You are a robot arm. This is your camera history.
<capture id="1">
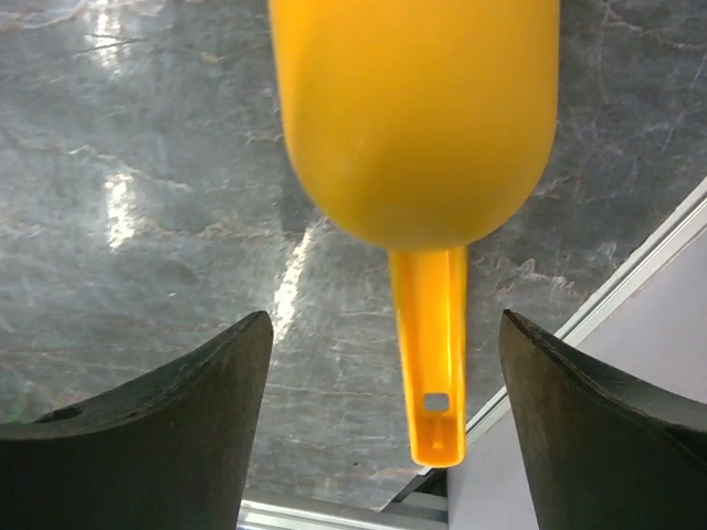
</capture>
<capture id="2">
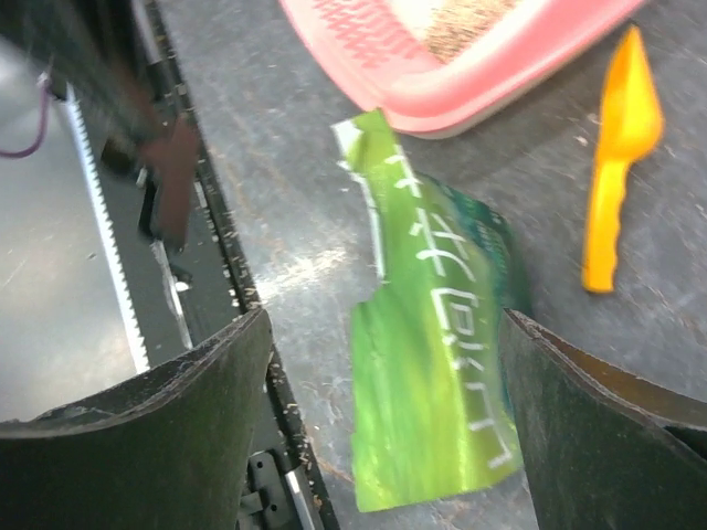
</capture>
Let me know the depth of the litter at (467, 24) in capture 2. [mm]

476

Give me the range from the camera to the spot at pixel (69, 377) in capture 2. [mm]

534

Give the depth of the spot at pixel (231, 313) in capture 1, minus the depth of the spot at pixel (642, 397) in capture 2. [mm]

108

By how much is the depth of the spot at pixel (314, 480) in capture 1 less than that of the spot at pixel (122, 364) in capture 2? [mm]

224

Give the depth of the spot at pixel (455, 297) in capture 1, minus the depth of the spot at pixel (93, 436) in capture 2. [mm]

90

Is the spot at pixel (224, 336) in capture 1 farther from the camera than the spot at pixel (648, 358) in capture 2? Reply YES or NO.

NO

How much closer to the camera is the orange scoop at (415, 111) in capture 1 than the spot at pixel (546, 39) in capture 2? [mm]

277

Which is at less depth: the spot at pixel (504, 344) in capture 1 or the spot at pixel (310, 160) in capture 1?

spot at pixel (310, 160) in capture 1

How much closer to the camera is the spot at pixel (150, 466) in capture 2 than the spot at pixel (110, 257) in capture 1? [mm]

96

